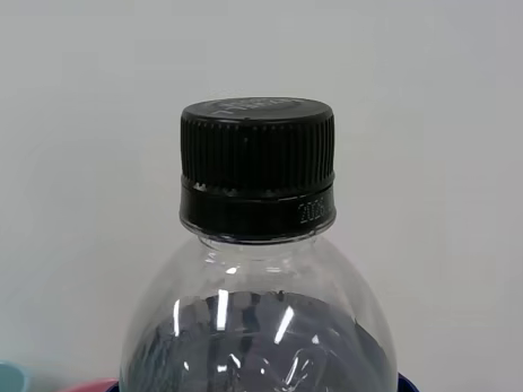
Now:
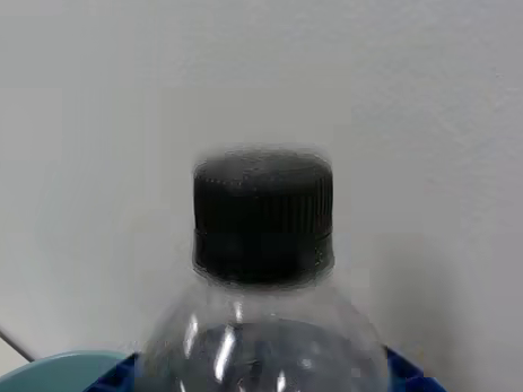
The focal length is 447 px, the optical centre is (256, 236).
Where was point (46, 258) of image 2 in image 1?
out of view
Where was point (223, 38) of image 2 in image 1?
[68, 141]
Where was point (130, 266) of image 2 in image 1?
[10, 293]
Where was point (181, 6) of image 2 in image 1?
[46, 127]
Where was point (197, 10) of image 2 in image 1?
[54, 129]
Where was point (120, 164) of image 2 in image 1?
[7, 218]
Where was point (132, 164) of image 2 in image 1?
[15, 216]
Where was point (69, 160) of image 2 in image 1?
out of view
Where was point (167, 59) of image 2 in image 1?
[39, 153]
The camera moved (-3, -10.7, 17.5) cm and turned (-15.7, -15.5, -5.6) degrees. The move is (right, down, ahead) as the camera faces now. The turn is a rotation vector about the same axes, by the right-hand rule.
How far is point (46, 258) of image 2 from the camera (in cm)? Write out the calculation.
Match in image 1: out of view, so can't triangulate
Estimated depth ≈ 39.7 cm
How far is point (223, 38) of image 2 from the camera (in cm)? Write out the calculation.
Match in image 1: (68, 141)
Lens distortion: small
Without the rotation = (68, 141) rotated by (15.7, 15.5, 5.6) degrees = (203, 0)
Parallax in y = 0 − 38 = -38 px
Pixels from centre = 0 − 236 = -236 px
Depth = (focal length × move down − pixels from centre × move ahead) / parallax = (447 × (-10.7) − (-236) × 17.5) / (-38) = (-4782.9 − (-4130)) / (-38) = -652.9 / (-38) = 17.2 cm
